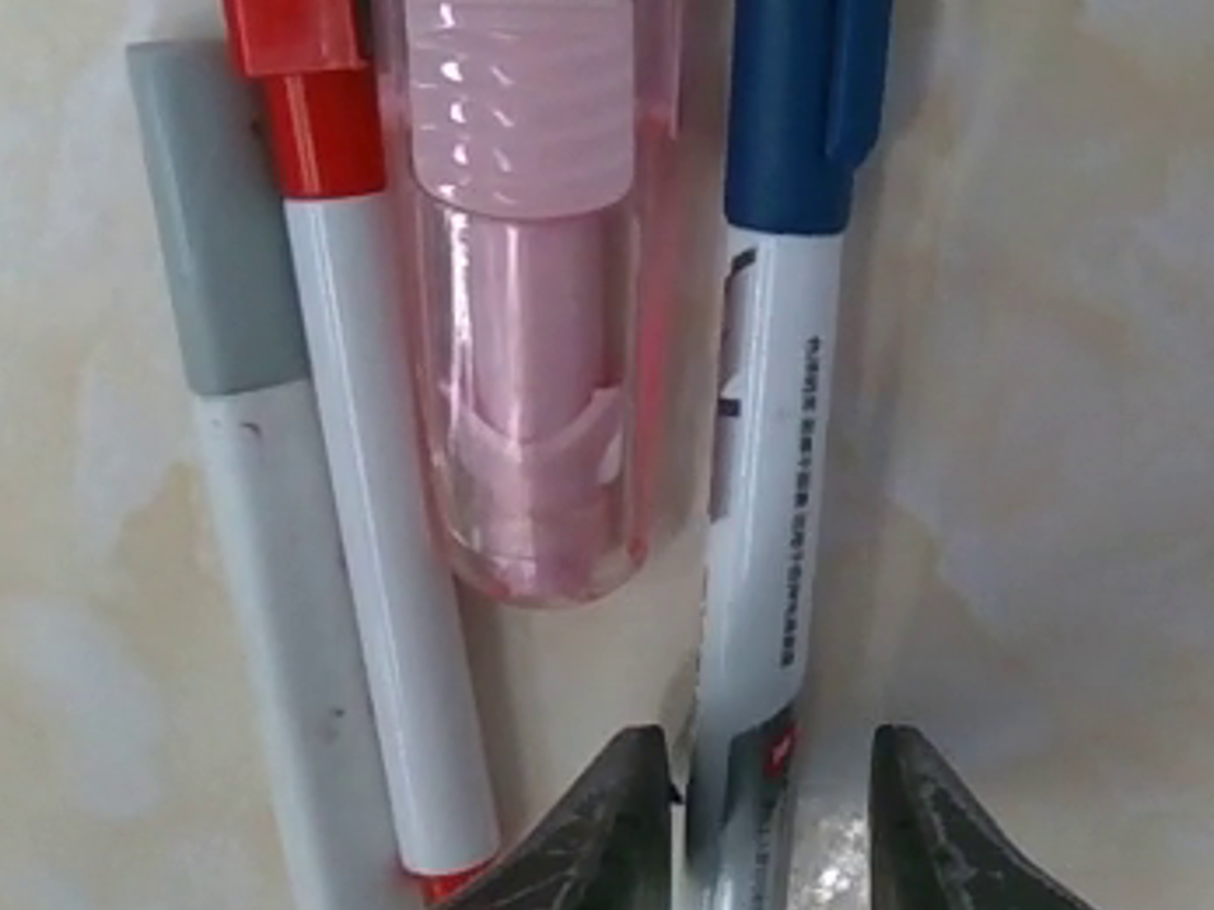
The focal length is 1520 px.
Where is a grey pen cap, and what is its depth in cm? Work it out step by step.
Location: (218, 208)
Edges: (187, 45), (253, 388)
Apparent size = √((253 − 187)² + (388 − 45)²) = 349 px
Physical size ≈ 3.0 cm
Depth = focal length × physical size / apparent size = 1520 × 3.0 / 349 = 13.1 cm
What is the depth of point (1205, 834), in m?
0.15
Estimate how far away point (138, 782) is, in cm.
16.2
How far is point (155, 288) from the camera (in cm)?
14.4
